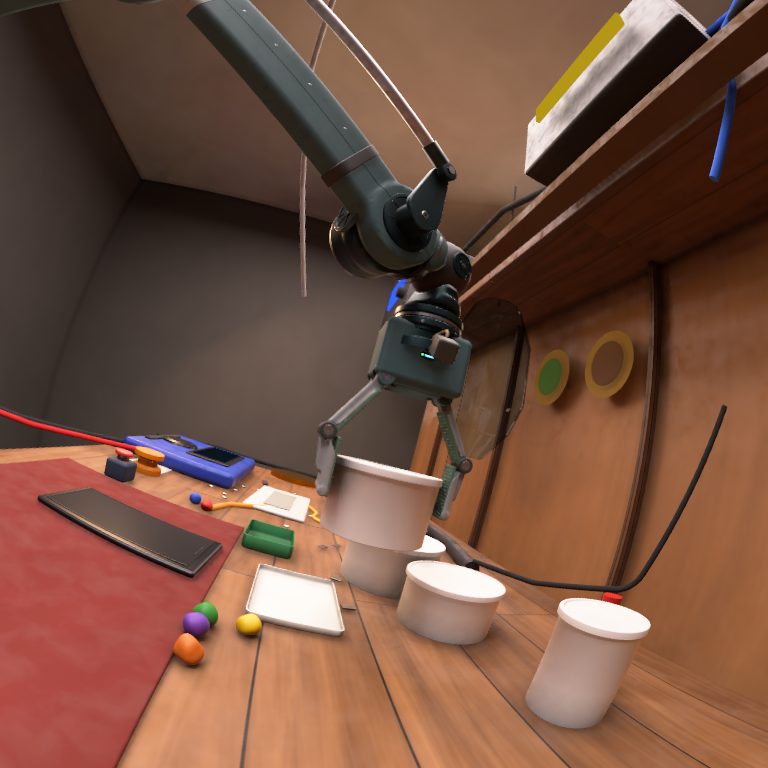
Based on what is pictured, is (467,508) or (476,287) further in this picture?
(467,508)

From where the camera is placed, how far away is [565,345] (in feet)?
3.740

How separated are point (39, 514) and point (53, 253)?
8.538 feet

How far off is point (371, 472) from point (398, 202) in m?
0.300

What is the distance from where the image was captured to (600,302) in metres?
1.000

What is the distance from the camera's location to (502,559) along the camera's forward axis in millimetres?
1105

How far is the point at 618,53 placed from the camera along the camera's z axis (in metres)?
0.391

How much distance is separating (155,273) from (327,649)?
3004 millimetres

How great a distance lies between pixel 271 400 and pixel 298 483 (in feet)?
3.660

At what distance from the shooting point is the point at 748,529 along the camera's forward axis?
38.4 centimetres

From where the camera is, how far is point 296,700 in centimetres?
25.0

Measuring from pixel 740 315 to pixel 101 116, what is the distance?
11.342ft

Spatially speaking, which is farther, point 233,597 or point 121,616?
point 233,597

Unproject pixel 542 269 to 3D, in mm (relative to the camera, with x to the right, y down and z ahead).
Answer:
(471, -340, 1004)

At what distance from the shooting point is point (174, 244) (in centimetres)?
254.8

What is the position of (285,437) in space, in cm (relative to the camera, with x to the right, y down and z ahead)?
(-70.3, 38.2, 258.0)

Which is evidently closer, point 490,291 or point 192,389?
point 490,291

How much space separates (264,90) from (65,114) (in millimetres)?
2564

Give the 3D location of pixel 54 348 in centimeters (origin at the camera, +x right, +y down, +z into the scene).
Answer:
(-261.4, -28.2, 213.2)

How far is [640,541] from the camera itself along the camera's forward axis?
62.4 centimetres

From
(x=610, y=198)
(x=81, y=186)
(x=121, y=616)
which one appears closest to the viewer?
(x=121, y=616)

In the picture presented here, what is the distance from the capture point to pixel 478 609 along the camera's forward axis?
45.3 cm

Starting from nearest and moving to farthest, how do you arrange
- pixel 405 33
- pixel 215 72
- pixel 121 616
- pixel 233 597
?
1. pixel 121 616
2. pixel 233 597
3. pixel 405 33
4. pixel 215 72
